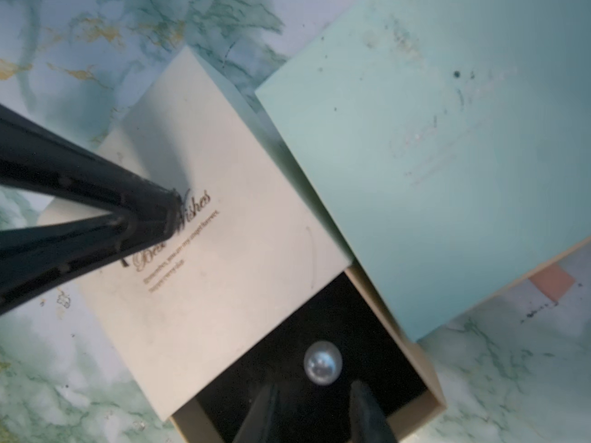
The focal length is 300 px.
With the mint-green box at (491, 124) as the reference, the cream drawer-style jewelry box at (231, 243) lies to the left in the picture.
Along the image's vertical axis, the mint-green box at (491, 124) is displaced from the cream drawer-style jewelry box at (231, 243) in this direction: up.
